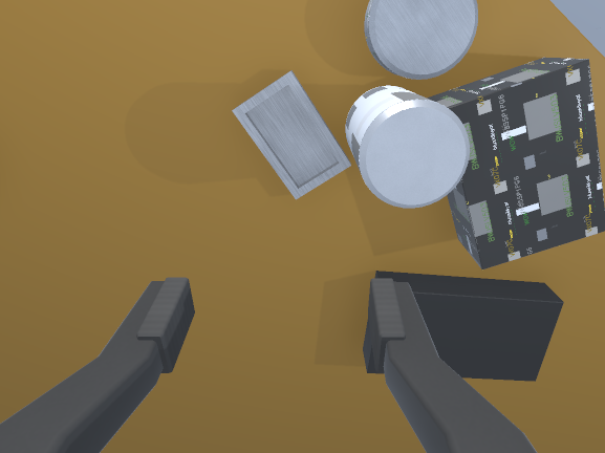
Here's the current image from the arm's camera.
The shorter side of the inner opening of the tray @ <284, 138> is 4.4 cm.
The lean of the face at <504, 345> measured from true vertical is 90 deg.
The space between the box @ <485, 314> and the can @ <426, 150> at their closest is 11.2 cm.
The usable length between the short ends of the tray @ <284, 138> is 8.1 cm.
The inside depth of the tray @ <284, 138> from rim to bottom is 0.8 cm.
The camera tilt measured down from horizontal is 65 deg.
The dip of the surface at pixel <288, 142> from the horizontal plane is 0 deg.
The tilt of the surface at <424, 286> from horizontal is 90 deg.
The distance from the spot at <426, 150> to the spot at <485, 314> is 22.1 cm.
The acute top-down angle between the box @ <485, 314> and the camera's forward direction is 87 deg.
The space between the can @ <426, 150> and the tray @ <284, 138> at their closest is 0.7 cm.
